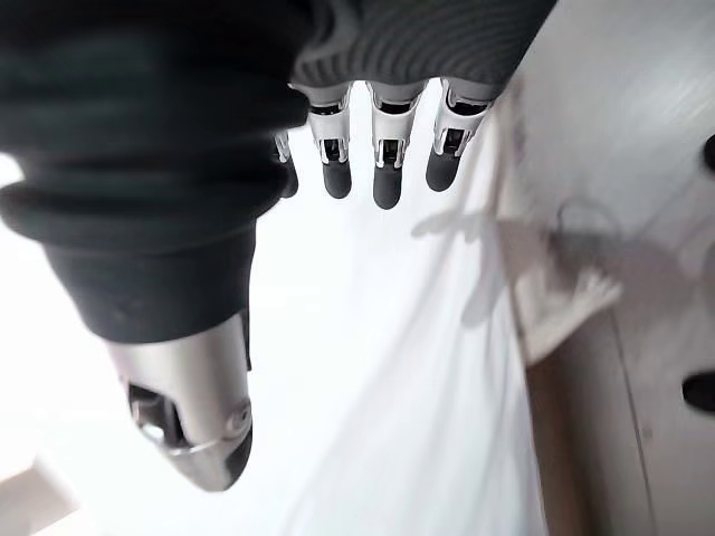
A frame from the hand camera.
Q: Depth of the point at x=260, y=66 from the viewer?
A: 65 mm
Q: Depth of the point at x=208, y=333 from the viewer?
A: 84 mm
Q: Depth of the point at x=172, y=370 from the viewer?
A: 83 mm
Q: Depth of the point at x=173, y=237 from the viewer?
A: 62 mm
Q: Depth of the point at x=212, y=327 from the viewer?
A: 84 mm
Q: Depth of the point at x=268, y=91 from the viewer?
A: 63 mm
